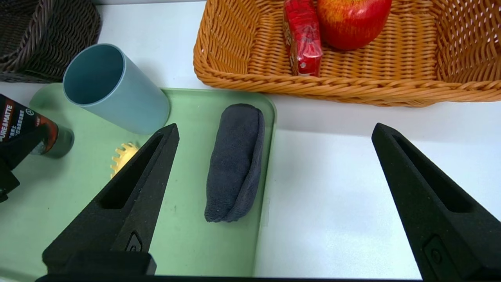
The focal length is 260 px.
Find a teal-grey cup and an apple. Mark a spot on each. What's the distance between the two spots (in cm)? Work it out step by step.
Teal-grey cup: at (129, 106), depth ≈ 26.8 cm
Apple: at (352, 18), depth ≈ 26.1 cm
Difference in the image plane ≈ 24.9 cm
Depth difference = 26.8 - 26.1 = 0.7 cm
Straight-line distance = √(difference in the image plane² + depth difference²) = √(24.9² + 0.7²) = 24.9 cm
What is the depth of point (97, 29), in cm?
41.8
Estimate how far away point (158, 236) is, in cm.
29.6
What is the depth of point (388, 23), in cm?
31.9
